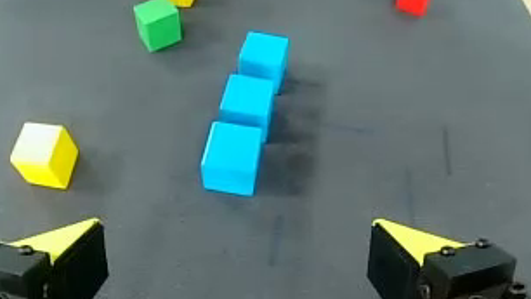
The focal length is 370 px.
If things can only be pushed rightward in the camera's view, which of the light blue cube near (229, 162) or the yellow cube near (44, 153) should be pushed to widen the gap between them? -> The light blue cube.
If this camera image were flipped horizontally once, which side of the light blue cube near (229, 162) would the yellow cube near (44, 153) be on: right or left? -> Right.
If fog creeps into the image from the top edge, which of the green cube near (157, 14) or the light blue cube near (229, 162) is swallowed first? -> The green cube.
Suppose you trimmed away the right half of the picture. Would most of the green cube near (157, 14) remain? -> Yes.
